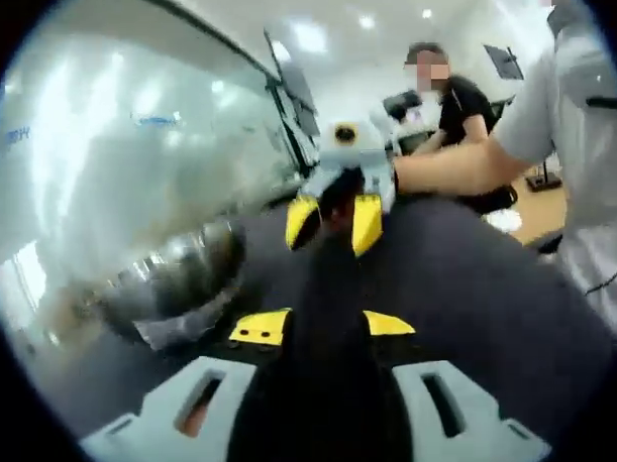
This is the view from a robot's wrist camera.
**If I'm looking through this camera, how far away is the point at (x=335, y=58)? Report lengths in cm. Round it. Say it as you would aloud.**
two hundred fifty-nine centimetres

**distance camera the point at (x=477, y=275)
Report lengths in cm. Round it. Say it as you would aloud.**
twelve centimetres

**Say whether the point at (x=269, y=327) sits closer to the lens than the point at (x=221, y=61) does. (Y/N)**
Y

